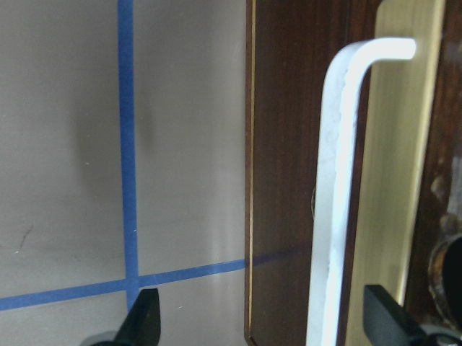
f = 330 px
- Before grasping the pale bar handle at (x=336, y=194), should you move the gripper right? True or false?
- True
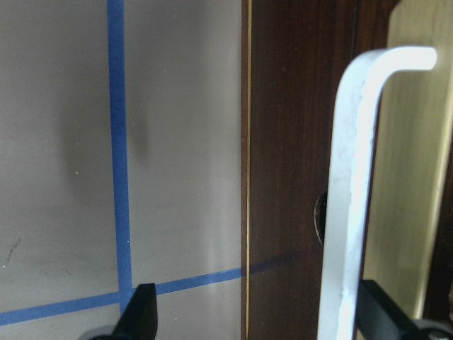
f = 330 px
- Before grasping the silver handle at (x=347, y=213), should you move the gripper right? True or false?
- True
